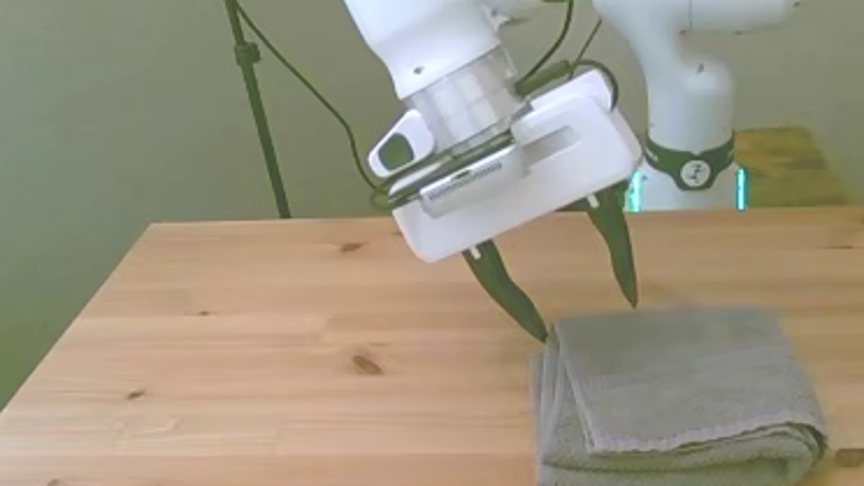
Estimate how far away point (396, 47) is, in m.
0.645
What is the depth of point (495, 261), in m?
0.735
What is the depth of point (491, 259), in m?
0.734
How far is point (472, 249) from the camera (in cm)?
73.5
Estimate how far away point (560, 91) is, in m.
0.656
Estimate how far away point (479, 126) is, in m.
0.656
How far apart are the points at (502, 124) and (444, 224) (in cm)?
9.8
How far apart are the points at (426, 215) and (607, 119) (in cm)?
16.7
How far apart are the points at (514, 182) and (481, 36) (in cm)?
10.9
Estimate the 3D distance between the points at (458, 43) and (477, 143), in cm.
7.2
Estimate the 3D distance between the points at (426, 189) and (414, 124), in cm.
6.4
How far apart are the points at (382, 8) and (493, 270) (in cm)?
22.0
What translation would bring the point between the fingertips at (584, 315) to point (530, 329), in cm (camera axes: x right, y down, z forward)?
-4.4, 1.2, 0.5
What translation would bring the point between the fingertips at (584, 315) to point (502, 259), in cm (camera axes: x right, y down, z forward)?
-6.6, -4.5, -0.2
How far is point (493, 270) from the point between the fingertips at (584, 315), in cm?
8.2
